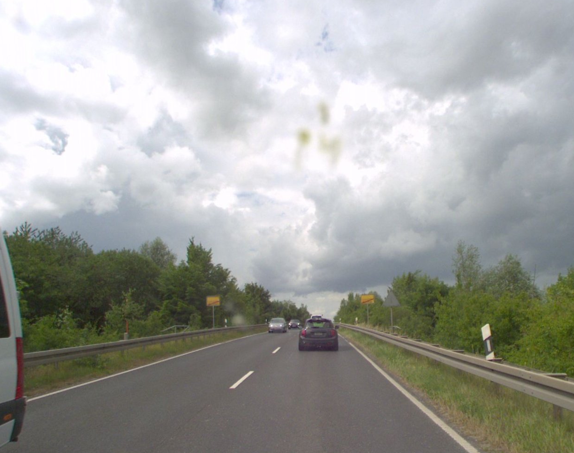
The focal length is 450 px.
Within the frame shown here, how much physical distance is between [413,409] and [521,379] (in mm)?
1823

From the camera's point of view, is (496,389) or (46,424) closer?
(46,424)

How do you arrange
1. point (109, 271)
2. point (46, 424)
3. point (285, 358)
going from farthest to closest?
point (109, 271), point (285, 358), point (46, 424)

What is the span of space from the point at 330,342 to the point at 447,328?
4.78 meters

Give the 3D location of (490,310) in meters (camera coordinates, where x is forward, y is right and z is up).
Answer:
(12.47, 5.89, -2.38)

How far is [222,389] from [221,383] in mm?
797

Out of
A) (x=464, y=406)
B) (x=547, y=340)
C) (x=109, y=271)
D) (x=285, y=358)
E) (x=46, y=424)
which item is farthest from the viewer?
(x=109, y=271)

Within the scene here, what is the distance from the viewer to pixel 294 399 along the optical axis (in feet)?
25.6

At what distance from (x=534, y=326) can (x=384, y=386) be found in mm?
3350

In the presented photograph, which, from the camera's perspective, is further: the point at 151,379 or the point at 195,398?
the point at 151,379

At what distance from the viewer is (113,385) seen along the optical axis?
32.8 ft

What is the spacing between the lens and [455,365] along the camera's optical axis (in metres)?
8.16

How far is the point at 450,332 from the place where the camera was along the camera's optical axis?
47.1 feet

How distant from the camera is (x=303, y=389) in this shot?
8.88 meters

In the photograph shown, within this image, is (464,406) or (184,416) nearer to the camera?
(464,406)

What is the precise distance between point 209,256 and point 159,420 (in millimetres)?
35937

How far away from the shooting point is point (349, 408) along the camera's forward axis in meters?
6.95

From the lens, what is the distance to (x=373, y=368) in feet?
39.7

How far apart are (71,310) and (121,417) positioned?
2.29 m

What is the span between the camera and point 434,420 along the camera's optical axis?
5880 millimetres

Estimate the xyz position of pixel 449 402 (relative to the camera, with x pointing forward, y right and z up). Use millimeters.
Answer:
(6753, 2614, -2778)

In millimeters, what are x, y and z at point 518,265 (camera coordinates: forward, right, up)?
(30055, 15887, -2597)

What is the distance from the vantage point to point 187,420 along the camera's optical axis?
6.34 m
